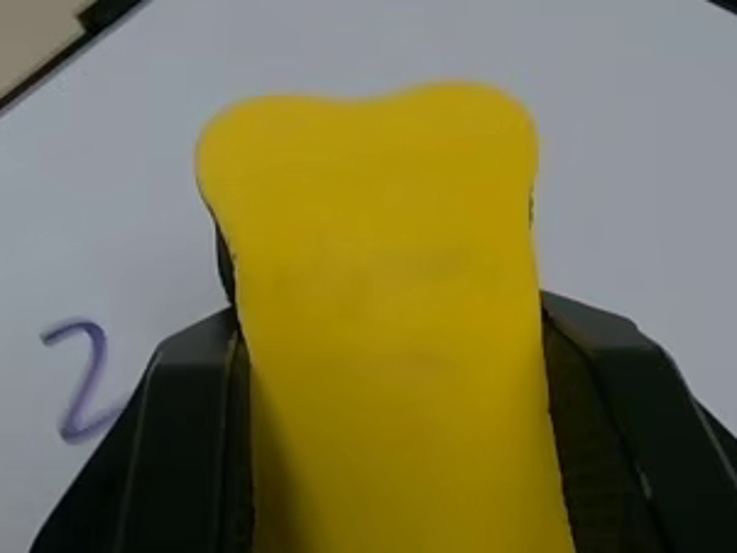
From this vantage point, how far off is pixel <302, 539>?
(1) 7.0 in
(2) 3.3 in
2
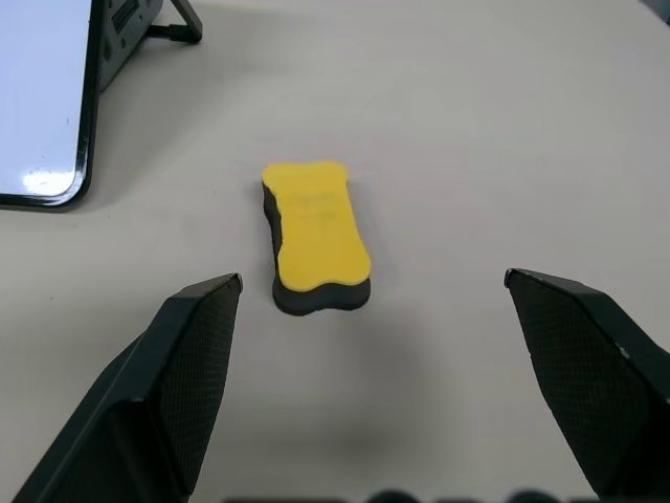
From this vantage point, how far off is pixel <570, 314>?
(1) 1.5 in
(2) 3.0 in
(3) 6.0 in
2
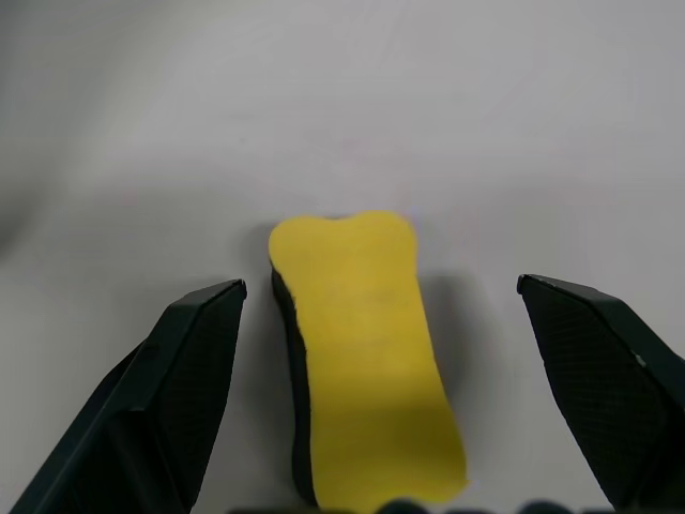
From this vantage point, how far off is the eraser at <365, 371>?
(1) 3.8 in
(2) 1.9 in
1
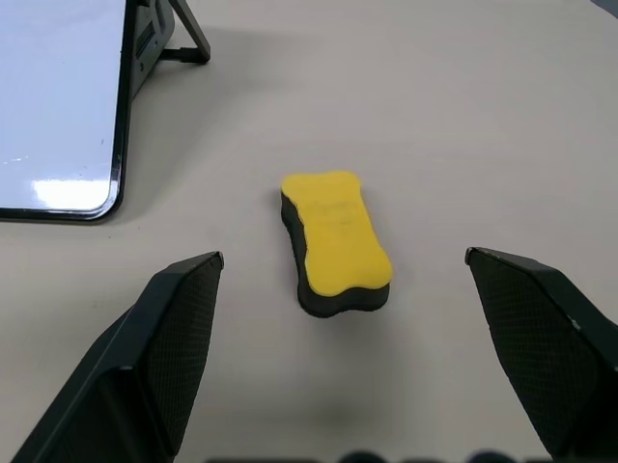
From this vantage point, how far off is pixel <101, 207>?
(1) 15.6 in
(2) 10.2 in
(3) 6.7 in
3
